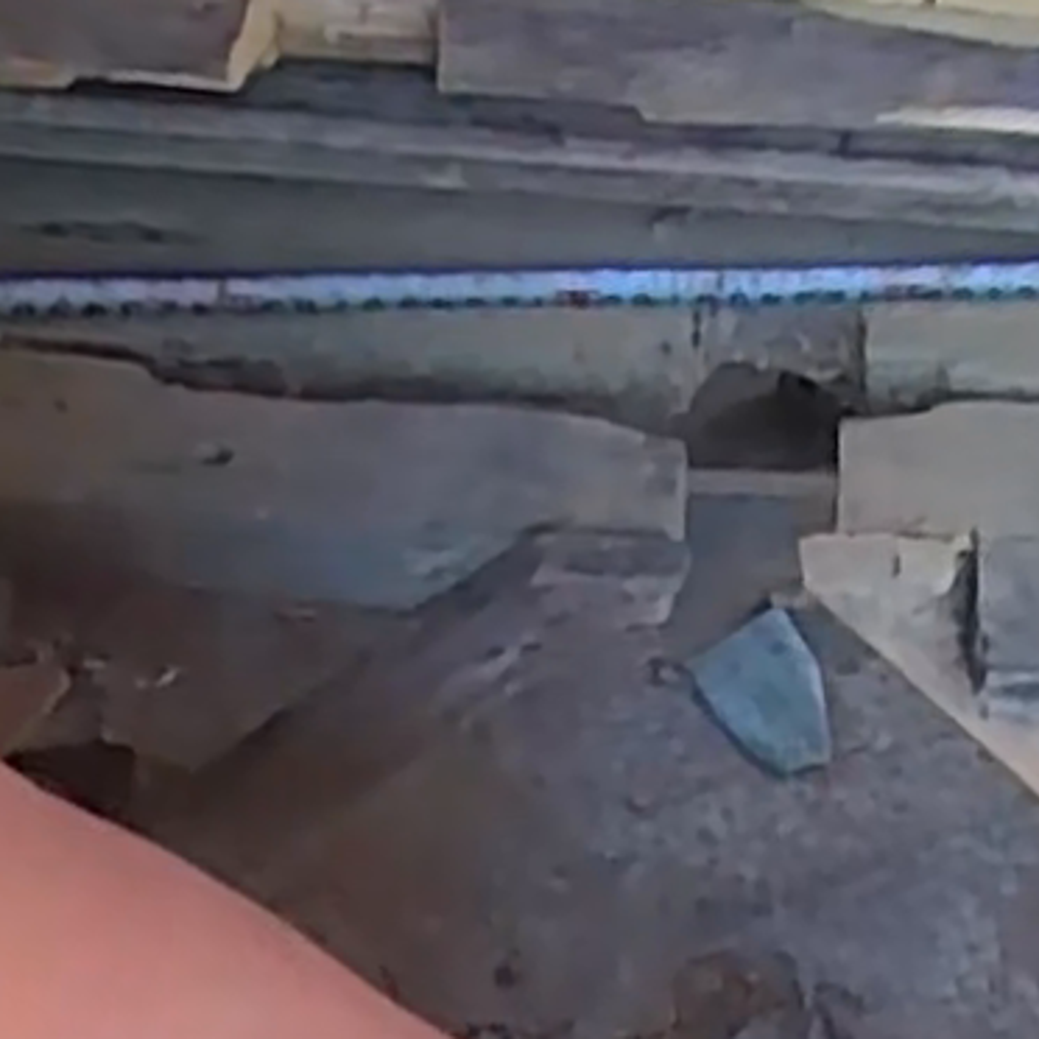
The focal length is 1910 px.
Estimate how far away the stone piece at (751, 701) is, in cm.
127.9
